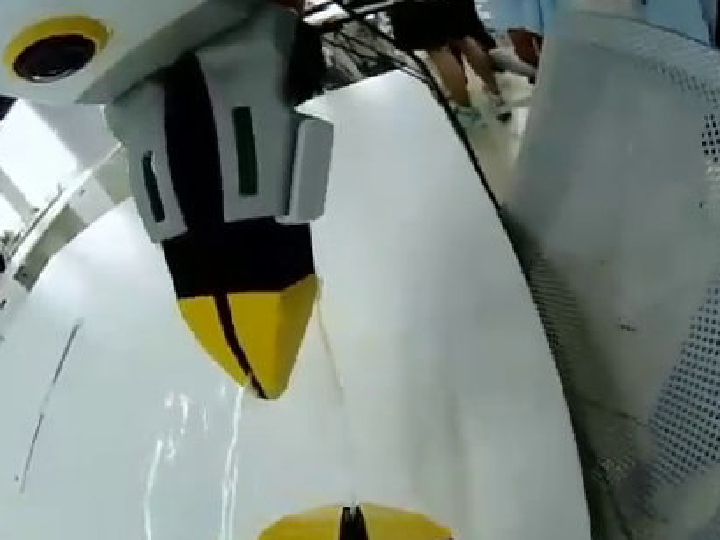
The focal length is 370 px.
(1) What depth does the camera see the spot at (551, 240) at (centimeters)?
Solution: 22 centimeters
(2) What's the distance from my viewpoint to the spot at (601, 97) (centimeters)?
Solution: 16 centimeters
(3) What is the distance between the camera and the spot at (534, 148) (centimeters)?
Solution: 24 centimeters
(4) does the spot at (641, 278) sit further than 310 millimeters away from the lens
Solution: Nope
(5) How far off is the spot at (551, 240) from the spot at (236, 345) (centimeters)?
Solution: 20 centimeters
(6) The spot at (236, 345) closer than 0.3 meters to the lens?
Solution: Yep
